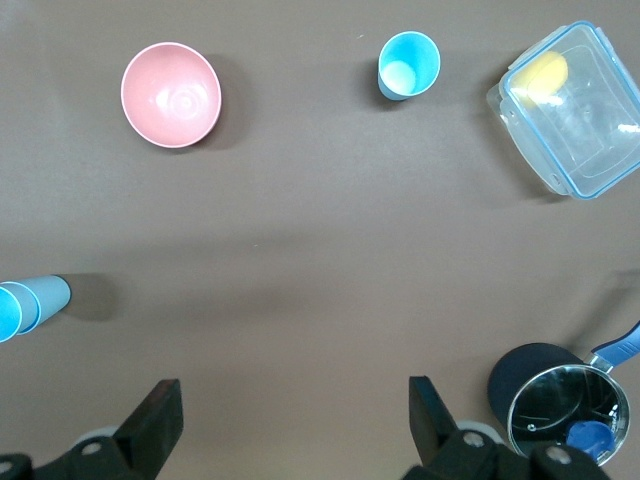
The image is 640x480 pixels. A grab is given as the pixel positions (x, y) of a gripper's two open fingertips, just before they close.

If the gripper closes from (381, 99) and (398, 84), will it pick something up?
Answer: Yes

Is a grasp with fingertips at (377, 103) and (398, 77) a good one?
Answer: Yes

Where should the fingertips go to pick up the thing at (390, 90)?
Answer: [[380, 97], [394, 81]]

